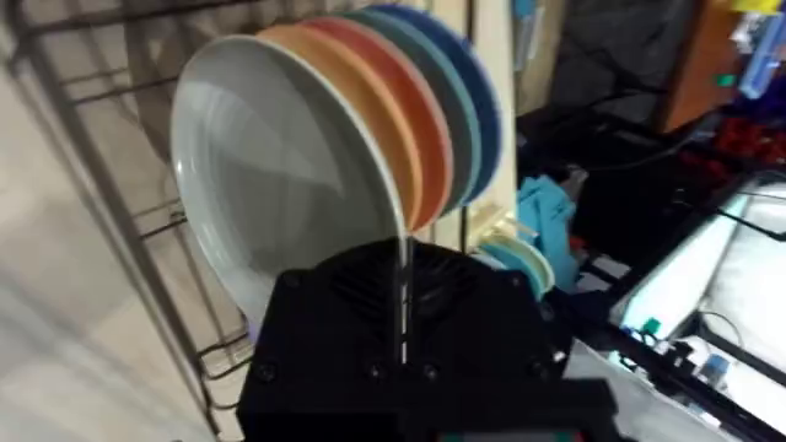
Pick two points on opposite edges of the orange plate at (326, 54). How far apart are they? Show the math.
Actual size: about 12.7 cm
Opposite edges: (295, 25), (421, 187)
Size in pixels = sqrt((421 - 295)^2 + (187 - 25)^2) = 205 px
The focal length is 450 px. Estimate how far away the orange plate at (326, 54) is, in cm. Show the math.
Depth = focal length * actual size / size in pixels = 450 * 12.7 / 205 = 27.9 cm
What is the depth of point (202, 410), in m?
0.492
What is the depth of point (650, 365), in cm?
127.3
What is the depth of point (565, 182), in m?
2.492
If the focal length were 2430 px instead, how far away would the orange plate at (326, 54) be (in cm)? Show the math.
Depth = focal length * actual size / size in pixels = 2430 * 12.7 / 205 = 150.5 cm
